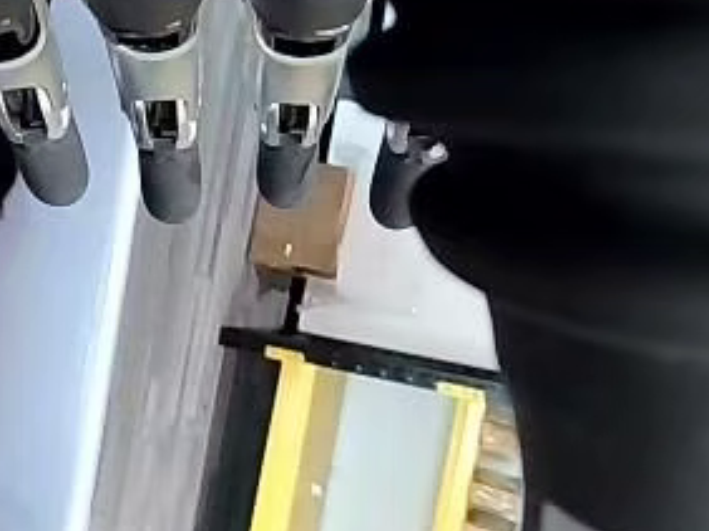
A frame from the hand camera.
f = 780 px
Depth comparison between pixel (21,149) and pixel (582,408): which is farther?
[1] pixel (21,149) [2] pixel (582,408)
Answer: [1]
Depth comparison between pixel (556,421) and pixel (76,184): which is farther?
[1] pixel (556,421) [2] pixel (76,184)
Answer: [2]
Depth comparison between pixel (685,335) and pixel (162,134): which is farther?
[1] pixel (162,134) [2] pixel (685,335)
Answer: [1]
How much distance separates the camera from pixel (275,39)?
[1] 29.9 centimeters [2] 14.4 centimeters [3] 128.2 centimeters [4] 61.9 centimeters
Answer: [2]
